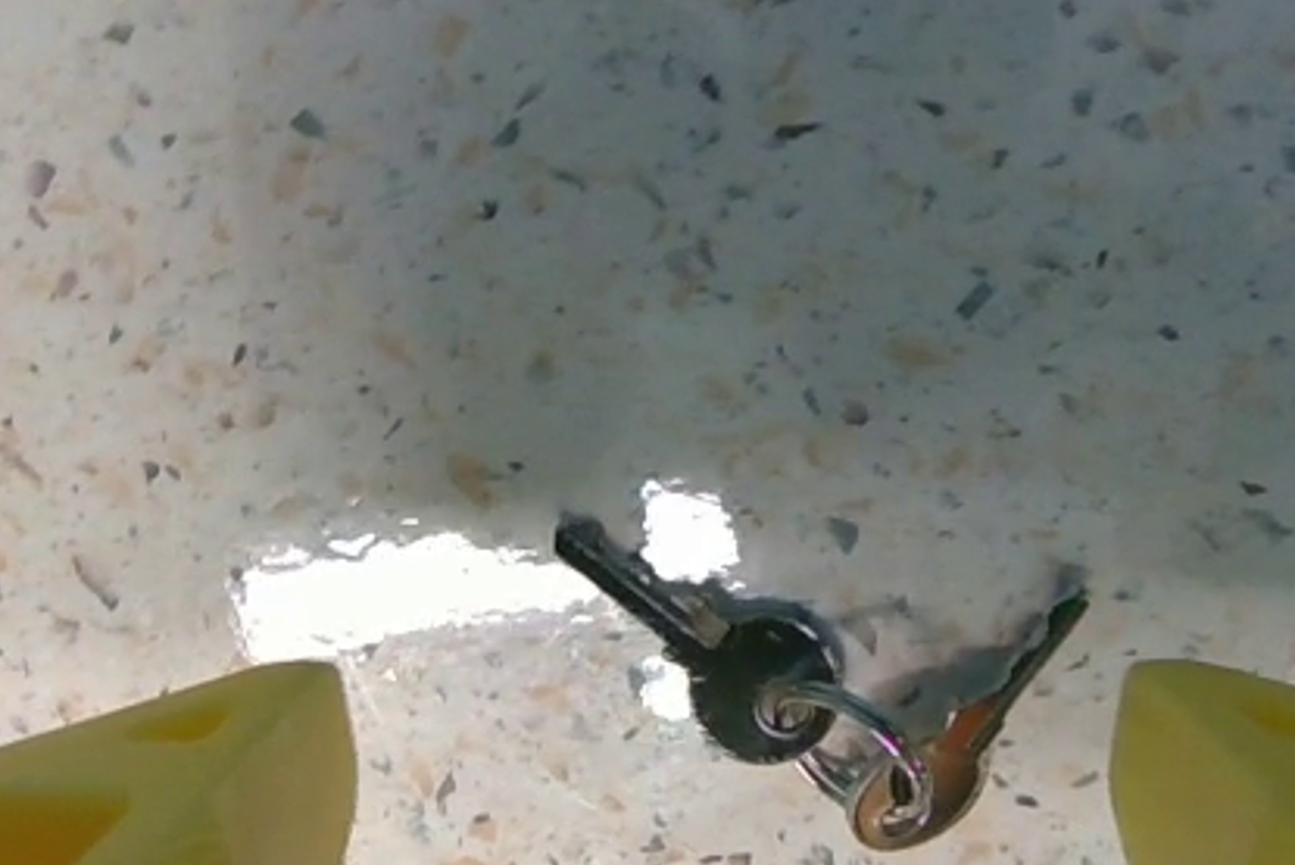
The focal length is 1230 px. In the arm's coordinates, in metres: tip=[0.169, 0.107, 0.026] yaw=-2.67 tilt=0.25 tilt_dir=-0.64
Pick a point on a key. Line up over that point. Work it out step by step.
Key: at (741, 647)
Spot straight below the gripper: (752, 605)
Error right in the picture ≈ -0.001 m
Error up in the picture ≈ -0.004 m
Picture right, in the arm's axes = (cos(yaw), sin(yaw)) = (cos(-2.67), sin(-2.67)) = (-0.891, -0.454)
Picture up, in the arm's axes = (-sin(yaw), cos(yaw)) = (0.454, -0.891)
Move = error right × picture right + error up × picture up = -0.001 × (-0.891, -0.454) + (-0.004) × (0.454, -0.891) = (-0.001, 0.004) m
Target = tip + move = (0.169, 0.107) + (-0.001, 0.004) = (0.168, 0.111) m
Length of the move = √((-0.001)² + 0.004²) = 0.004 m
Lined up to begin with (within 0.02 m)? 0.004 < 0.02, so yes
